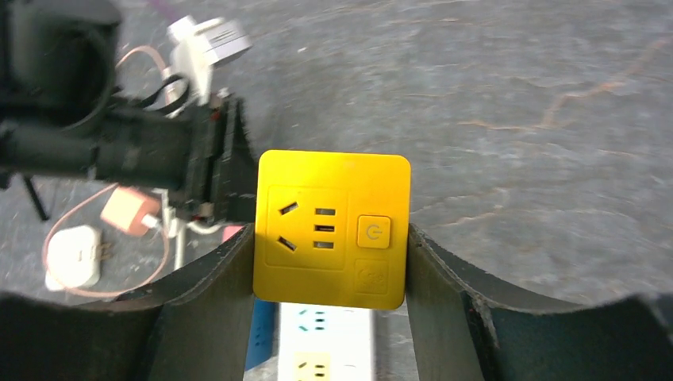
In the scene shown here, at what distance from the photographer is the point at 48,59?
0.17 metres

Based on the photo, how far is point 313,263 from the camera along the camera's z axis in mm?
128

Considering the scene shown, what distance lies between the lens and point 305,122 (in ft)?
1.22

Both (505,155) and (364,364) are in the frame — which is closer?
(364,364)

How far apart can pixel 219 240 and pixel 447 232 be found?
0.747ft

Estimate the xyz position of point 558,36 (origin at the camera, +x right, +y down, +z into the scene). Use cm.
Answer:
(22.4, -15.5, 34.1)

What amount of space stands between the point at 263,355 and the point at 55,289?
25.4cm

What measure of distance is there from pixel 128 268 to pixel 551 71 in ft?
1.58

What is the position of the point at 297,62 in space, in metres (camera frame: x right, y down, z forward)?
(-0.043, -0.149, 0.396)

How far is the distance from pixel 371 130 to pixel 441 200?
0.330 ft

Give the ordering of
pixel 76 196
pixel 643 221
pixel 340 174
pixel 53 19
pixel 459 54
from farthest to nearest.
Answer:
pixel 76 196 > pixel 459 54 > pixel 643 221 > pixel 53 19 > pixel 340 174

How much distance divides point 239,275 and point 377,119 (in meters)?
0.28

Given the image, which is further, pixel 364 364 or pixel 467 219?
pixel 467 219

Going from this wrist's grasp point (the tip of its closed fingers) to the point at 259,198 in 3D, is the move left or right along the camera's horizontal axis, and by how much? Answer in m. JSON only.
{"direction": "left", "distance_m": 0.027}

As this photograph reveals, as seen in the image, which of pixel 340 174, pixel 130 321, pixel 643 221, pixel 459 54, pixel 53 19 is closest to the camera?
pixel 130 321

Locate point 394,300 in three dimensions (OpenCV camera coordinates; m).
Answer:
(0.022, 0.040, 0.127)

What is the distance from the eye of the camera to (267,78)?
0.40 metres

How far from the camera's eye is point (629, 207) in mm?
288

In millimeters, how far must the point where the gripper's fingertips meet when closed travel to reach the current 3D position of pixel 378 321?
188

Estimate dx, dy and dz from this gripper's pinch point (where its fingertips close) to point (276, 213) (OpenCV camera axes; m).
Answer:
(-0.020, -0.008, -0.020)

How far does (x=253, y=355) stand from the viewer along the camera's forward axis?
280 millimetres

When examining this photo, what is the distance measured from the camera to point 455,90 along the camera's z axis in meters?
0.35

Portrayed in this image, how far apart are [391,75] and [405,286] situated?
29.0 cm

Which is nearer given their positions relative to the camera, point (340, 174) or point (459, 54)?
point (340, 174)

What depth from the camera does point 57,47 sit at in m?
0.17

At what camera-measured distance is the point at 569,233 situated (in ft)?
0.96

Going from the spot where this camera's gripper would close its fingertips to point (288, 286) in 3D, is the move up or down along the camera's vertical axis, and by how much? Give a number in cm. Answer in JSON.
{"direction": "down", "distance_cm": 1.9}
